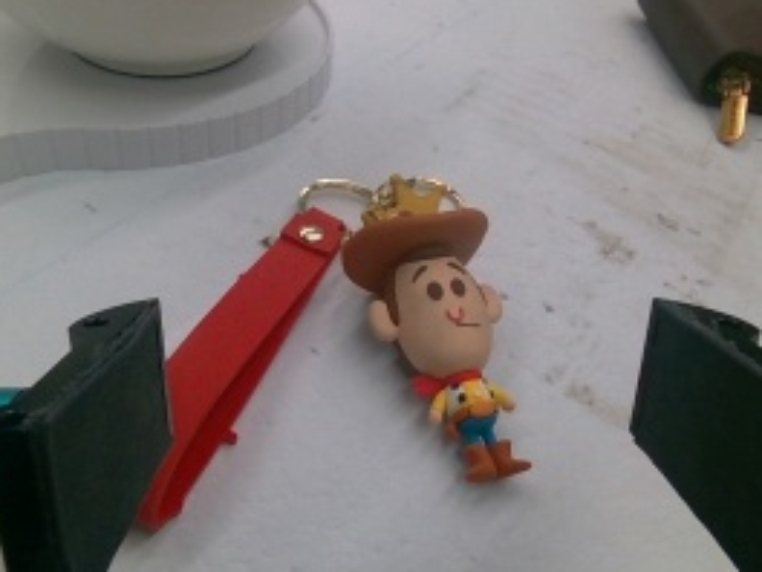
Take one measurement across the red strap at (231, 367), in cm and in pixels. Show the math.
True size ≈ 2.2 cm
Endpoints: (182, 341), (258, 382)
Size in the image = √((258 − 182)² + (382 − 341)²) = 86 px
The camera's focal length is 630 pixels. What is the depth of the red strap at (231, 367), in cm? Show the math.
Distance = focal length × true size ÷ size in the image = 630 × 2.2 ÷ 86 = 16.1 cm
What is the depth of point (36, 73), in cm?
21.8
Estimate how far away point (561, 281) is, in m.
0.20
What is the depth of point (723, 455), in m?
0.08
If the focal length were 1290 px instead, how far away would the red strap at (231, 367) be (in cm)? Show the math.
Distance = focal length × true size ÷ size in the image = 1290 × 2.2 ÷ 86 = 33.0 cm
